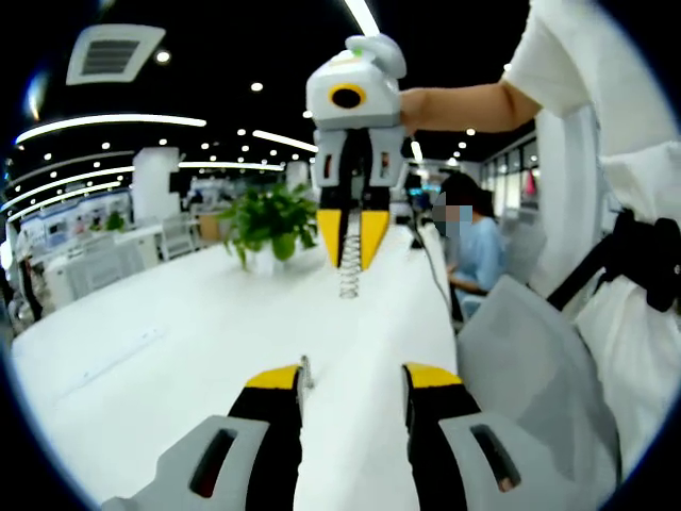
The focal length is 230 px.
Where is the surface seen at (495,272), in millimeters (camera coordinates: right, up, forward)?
(680, -51, 885)

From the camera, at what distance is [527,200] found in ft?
6.537

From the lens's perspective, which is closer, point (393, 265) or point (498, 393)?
point (498, 393)

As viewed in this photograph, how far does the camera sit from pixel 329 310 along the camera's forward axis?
1.668 feet

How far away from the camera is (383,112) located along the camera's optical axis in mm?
155

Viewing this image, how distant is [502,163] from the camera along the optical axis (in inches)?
164.62

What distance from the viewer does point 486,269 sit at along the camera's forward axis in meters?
0.902

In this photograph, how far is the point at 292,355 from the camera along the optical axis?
0.356 meters

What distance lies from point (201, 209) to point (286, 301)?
17.777ft

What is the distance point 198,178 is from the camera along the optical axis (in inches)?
185.75

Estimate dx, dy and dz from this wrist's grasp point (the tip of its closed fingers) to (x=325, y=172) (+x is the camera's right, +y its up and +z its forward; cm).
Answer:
(-2.4, 13.6, 7.4)

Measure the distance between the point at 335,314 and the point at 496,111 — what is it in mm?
490

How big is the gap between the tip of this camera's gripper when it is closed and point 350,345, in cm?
28.6

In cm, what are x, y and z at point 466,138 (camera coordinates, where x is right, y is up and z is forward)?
(294.0, 302.4, 445.2)

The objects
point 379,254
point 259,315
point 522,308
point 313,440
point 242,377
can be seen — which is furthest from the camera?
point 379,254

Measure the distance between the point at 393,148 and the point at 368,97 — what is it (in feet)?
0.166

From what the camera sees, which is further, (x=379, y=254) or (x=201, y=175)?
(x=201, y=175)

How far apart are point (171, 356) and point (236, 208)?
0.531 m

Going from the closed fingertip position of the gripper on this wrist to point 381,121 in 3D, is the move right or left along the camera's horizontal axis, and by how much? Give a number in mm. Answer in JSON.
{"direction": "right", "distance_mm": 25}

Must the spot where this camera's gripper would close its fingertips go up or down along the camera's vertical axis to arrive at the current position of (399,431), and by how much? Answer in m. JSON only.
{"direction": "down", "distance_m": 0.148}

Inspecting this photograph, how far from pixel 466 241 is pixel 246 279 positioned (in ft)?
3.263

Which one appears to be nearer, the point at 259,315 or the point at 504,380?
the point at 504,380

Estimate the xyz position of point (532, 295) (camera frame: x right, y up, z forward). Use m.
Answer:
(0.274, -0.051, 0.251)

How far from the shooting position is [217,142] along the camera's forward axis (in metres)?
4.517

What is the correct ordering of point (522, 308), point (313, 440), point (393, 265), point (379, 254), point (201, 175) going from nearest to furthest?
1. point (313, 440)
2. point (522, 308)
3. point (393, 265)
4. point (379, 254)
5. point (201, 175)

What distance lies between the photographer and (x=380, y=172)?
176 millimetres

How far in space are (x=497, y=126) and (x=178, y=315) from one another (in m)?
0.745
